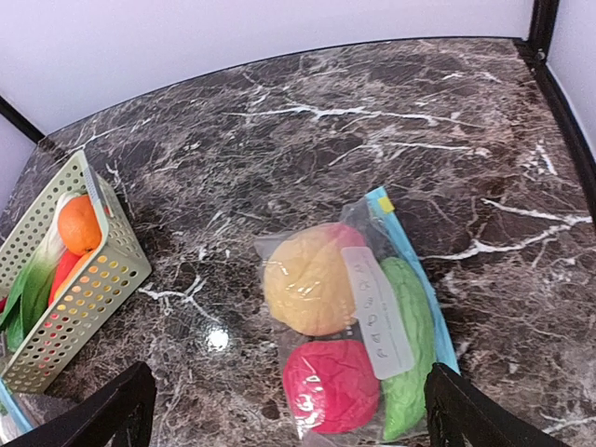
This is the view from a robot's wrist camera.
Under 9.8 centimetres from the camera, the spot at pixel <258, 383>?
no

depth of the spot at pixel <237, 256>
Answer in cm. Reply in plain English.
Relative to the camera, the spot at pixel <237, 256> sits at a depth of 30.6 centimetres.

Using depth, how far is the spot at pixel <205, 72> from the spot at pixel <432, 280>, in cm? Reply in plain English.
The spot at pixel <432, 280> lies at a distance from the spot at pixel <205, 72> of about 50.6 centimetres.

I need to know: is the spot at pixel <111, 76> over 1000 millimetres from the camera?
no

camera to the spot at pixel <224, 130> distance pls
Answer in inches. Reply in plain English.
The distance from the camera to the spot at pixel <224, 130> is 15.8 inches.

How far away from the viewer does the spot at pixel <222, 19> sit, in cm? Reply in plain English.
The spot at pixel <222, 19> has a depth from the camera of 42.6 centimetres.

